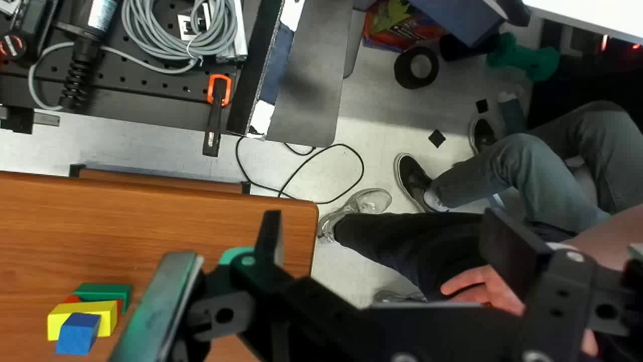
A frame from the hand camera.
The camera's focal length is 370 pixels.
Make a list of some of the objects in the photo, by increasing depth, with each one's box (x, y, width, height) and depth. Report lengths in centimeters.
1. blue block: [56, 313, 44, 42]; 36.3 cm
2. yellow block: [47, 301, 71, 40]; 39.7 cm
3. green block: [73, 283, 59, 31]; 44.5 cm
4. coiled gray cable: [122, 0, 116, 60]; 46.4 cm
5. orange and black clamp: [202, 74, 30, 83]; 49.3 cm
6. black tape roll: [394, 47, 45, 42]; 133.3 cm
7. silver shoe: [317, 188, 75, 55]; 134.8 cm
8. black shoe: [394, 153, 41, 59]; 135.8 cm
9. green dumbbell: [487, 32, 74, 50]; 143.4 cm
10. black shoe: [469, 117, 28, 37]; 146.8 cm

